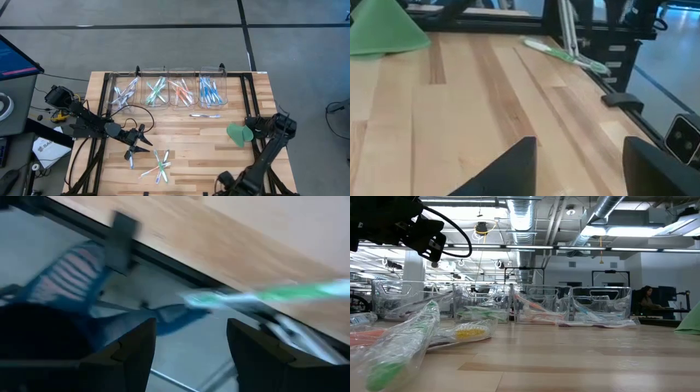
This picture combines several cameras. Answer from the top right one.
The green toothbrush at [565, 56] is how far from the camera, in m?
Close to 0.593 m.
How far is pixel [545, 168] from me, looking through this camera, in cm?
32.8 cm or so.
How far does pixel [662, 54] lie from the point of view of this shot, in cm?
Maybe 327.7 cm.
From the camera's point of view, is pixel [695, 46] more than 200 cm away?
yep
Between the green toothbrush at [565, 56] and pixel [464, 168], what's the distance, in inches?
~13.4 in
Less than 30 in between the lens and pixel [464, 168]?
yep
